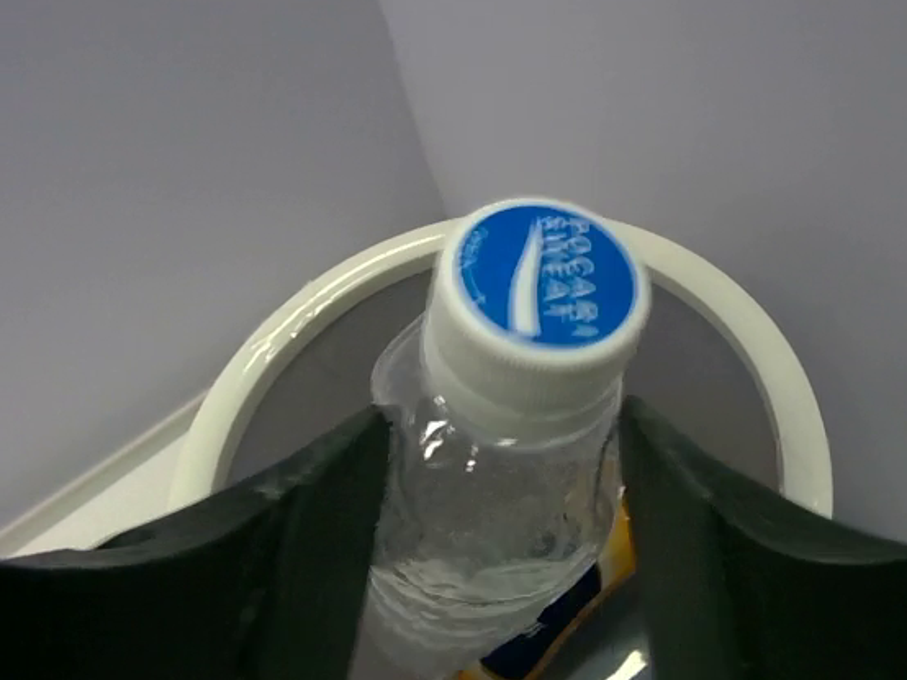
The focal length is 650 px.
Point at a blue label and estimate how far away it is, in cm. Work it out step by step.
Pixel: (547, 276)
Edge pixels: (471, 230), (623, 321)
Span in the image = √((623 − 471)² + (321 − 230)²) = 177 px
Actual span ≈ 2.9 cm
Depth = focal length × actual span / span in the image = 650 × 2.9 / 177 = 10.6 cm
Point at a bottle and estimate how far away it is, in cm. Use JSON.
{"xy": [496, 390], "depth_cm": 10.3}
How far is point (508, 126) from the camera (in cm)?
50.5
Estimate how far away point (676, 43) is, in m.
0.328
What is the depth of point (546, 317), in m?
0.099
